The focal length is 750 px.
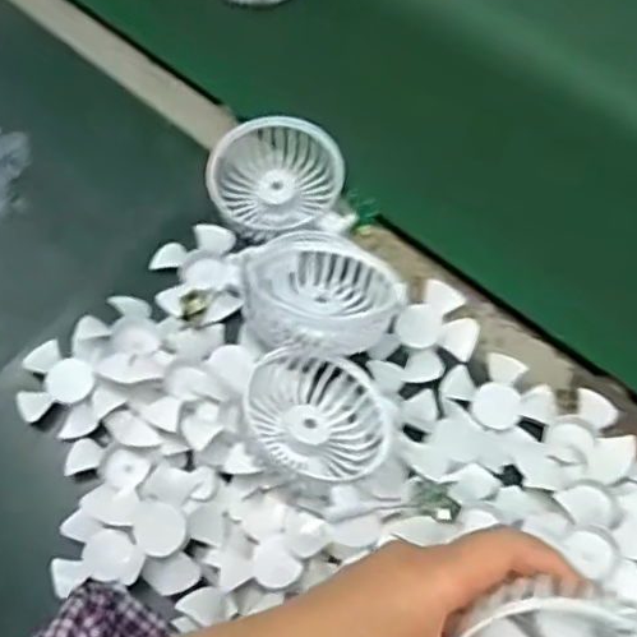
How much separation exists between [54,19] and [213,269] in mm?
271

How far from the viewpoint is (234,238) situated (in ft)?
1.774

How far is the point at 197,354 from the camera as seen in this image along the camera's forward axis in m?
0.486

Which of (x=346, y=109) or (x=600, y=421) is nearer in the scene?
(x=600, y=421)

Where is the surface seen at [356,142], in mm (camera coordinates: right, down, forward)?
(45, -202, 916)

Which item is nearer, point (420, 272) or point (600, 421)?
point (600, 421)

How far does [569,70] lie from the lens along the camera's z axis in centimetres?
85.6

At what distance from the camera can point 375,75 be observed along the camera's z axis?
0.881 metres

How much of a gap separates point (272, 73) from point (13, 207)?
0.393 m

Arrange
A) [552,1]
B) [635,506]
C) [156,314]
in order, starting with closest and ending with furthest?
[635,506]
[156,314]
[552,1]

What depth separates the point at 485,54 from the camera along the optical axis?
34.17 inches

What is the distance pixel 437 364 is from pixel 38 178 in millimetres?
320

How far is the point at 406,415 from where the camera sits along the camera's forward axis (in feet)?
1.527

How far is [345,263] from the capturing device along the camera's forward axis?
1.592 feet

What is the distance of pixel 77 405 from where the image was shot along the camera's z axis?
475 mm

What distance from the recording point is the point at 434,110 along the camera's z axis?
89.9 centimetres

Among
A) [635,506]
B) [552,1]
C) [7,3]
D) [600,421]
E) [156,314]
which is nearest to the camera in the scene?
[635,506]

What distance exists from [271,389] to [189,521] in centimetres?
9.3

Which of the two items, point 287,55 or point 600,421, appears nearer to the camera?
point 600,421

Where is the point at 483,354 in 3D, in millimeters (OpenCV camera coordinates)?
(108, 25, 492)

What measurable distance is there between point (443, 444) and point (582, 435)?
0.085 m

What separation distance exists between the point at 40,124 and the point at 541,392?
409 mm

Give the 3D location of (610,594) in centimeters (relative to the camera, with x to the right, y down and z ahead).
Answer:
(15.8, 14.9, 38.9)
